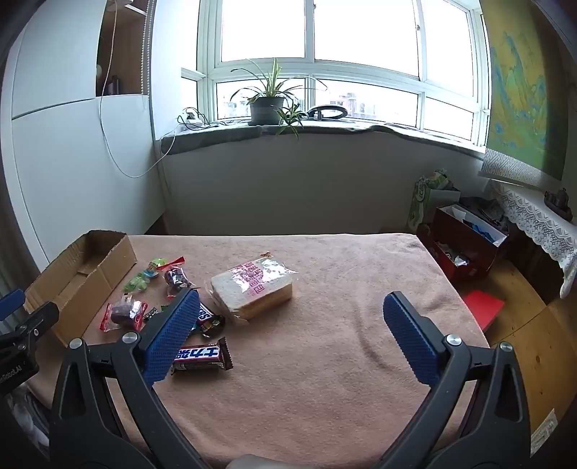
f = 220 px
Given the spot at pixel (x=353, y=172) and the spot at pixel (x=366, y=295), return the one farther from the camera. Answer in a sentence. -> Of the spot at pixel (x=353, y=172) and the spot at pixel (x=366, y=295), the one farther from the camera is the spot at pixel (x=353, y=172).
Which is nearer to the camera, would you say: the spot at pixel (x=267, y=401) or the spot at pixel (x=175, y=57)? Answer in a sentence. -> Of the spot at pixel (x=267, y=401) and the spot at pixel (x=175, y=57), the camera is closer to the spot at pixel (x=267, y=401).
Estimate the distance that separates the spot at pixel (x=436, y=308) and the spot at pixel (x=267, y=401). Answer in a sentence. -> As the crow flies, the spot at pixel (x=436, y=308) to the spot at pixel (x=267, y=401) is 26.9 cm.
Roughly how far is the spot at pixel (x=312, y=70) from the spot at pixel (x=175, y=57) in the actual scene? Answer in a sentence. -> The distance separating the spot at pixel (x=312, y=70) and the spot at pixel (x=175, y=57) is roughly 89.2 cm.
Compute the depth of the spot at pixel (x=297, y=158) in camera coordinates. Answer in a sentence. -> The distance from the camera to the spot at pixel (x=297, y=158) is 78.9 cm.
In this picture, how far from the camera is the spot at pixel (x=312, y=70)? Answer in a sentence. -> From where the picture was taken, the spot at pixel (x=312, y=70) is about 121.9 cm away.
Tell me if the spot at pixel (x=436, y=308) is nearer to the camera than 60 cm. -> yep
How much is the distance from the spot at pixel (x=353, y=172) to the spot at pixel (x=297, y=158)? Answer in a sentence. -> From the spot at pixel (x=353, y=172) to the spot at pixel (x=297, y=158) it is 22.5 cm.
